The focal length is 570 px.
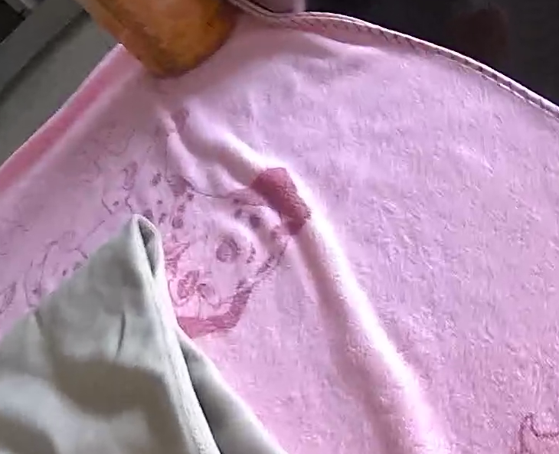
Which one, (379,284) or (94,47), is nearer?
(379,284)

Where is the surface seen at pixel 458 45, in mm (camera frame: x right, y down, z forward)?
(103, -105, 302)

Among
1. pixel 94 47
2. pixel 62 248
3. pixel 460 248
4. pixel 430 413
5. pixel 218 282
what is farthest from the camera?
pixel 94 47

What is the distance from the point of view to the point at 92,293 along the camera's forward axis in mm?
320

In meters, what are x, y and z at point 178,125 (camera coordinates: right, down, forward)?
(-0.069, -0.073, 0.398)

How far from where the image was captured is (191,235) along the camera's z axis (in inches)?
12.55

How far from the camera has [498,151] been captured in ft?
0.805

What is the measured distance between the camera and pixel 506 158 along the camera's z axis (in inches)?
9.49

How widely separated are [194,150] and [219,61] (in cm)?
9.8

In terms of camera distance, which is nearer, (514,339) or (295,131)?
(514,339)

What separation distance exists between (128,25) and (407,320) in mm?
319

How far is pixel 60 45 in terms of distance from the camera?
6.746ft

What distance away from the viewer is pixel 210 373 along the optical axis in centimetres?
24.1

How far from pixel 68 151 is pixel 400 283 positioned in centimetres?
35.4

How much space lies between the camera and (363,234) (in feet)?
0.841

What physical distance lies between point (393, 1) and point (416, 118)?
12.2cm

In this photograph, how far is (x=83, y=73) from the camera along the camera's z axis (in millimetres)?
1746

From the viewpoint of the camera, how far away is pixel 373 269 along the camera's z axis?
24.2cm

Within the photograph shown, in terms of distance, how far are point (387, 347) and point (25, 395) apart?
0.716 feet

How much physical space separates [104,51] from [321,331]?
1.736 meters

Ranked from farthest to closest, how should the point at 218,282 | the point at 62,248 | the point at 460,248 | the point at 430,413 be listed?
1. the point at 62,248
2. the point at 218,282
3. the point at 460,248
4. the point at 430,413

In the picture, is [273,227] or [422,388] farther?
[273,227]

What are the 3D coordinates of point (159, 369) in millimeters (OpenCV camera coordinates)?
(-55, 65, 252)
